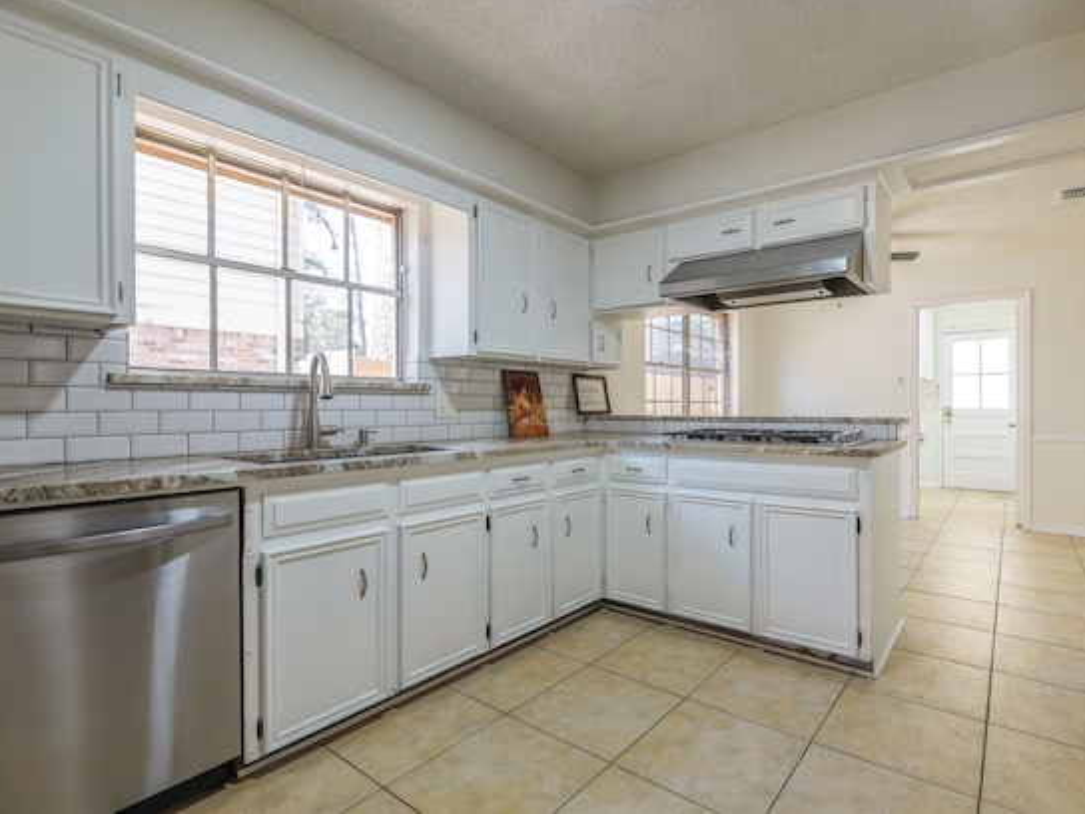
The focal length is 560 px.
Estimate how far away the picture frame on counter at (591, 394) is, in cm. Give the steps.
Edge pixels: (589, 373), (589, 415)
True size: about 28.7 cm
Size in the image = 415 - 373 = 42 px
Distance = focal length * true size / size in the image = 560 * 28.7 / 42 = 382.7 cm
